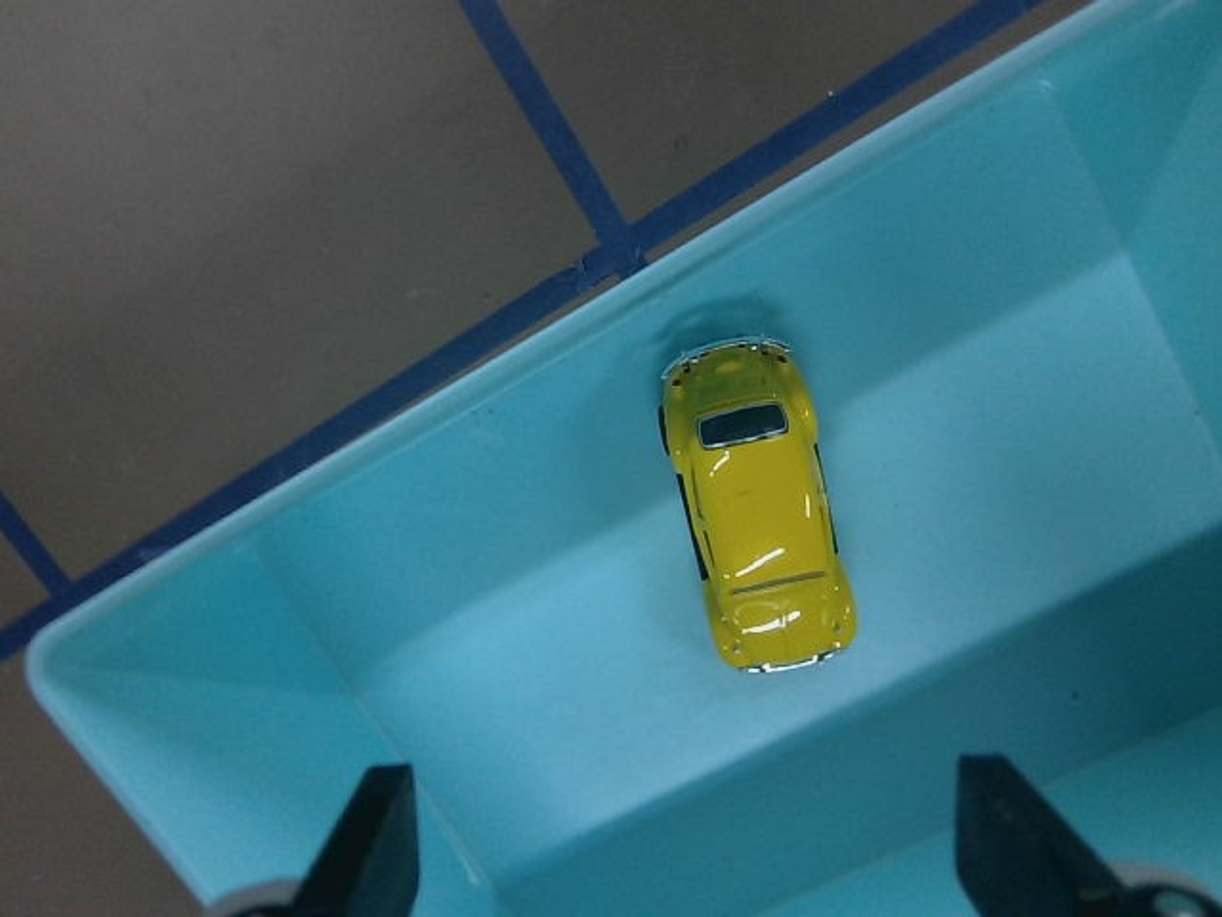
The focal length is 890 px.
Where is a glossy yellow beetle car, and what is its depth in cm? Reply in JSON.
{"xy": [736, 415], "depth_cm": 25.9}
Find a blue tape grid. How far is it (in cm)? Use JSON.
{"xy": [621, 249], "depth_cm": 28.3}
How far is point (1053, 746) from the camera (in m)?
0.308
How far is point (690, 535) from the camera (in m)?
0.285
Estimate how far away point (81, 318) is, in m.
0.305
